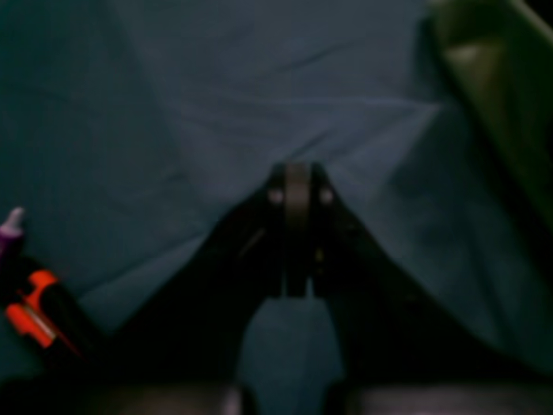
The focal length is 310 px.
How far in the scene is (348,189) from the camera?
170mm

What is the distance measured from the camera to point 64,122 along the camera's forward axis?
0.240 m

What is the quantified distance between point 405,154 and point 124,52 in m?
0.201

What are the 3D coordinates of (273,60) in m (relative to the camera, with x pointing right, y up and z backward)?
(-0.001, 0.087, -0.188)

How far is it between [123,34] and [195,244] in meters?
0.156

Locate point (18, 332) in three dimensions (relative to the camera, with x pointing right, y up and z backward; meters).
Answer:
(-0.194, -0.095, -0.247)

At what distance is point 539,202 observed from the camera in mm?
138

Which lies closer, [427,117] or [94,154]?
[427,117]

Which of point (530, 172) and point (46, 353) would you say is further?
point (46, 353)

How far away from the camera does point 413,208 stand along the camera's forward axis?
159mm

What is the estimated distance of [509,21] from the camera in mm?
135

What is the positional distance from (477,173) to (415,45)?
0.246 feet

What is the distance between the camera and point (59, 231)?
23.8cm

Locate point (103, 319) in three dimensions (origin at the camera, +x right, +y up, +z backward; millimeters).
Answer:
(-118, -77, -222)

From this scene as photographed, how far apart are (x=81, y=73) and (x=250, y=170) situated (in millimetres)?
154

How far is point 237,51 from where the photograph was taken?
196 millimetres

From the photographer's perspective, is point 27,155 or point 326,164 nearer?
point 326,164

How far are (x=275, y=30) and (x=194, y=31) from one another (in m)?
0.056

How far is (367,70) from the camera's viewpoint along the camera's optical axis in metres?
0.170

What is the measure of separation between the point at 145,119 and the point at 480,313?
0.229 meters

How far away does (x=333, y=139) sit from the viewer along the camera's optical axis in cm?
17.4
